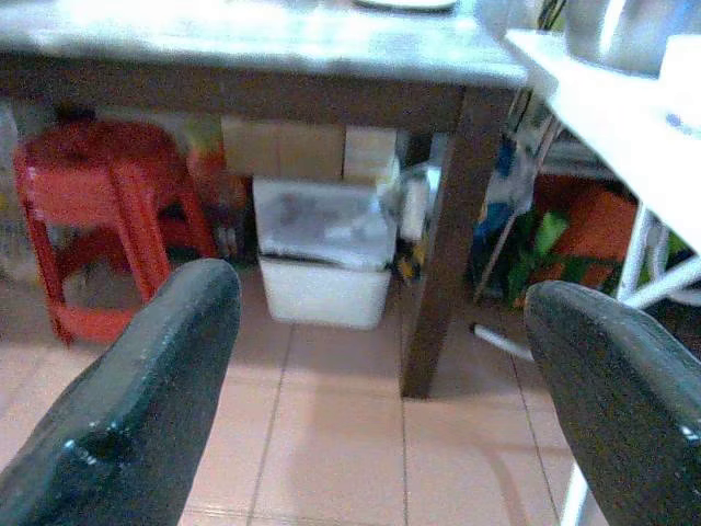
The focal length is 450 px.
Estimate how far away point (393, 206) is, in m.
1.121
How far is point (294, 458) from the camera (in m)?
0.875
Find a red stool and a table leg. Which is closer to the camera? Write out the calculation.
Red stool: at (105, 178), depth ≈ 81.7 cm
Table leg: at (468, 163), depth ≈ 62.3 cm
Depths: 62.3 < 81.7
Answer: table leg
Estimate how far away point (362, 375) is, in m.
1.029
